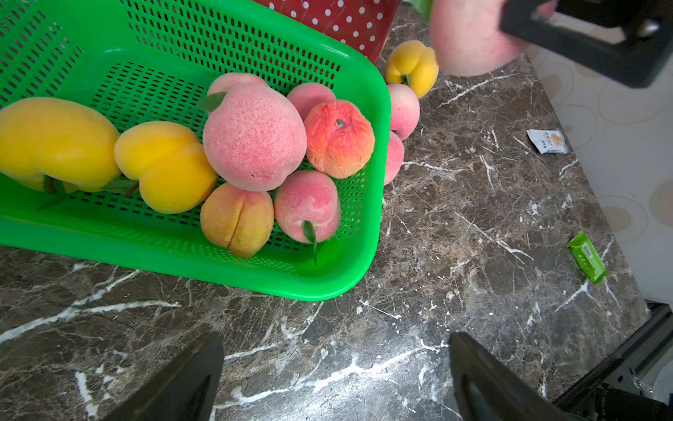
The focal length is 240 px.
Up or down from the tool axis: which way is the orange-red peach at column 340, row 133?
Up.

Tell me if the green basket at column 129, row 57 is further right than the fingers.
Nope.

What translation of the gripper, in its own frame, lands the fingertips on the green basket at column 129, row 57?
251 mm left, 114 mm up and 276 mm forward.

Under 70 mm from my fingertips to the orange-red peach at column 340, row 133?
Nope.

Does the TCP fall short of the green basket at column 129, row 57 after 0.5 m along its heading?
Nope.

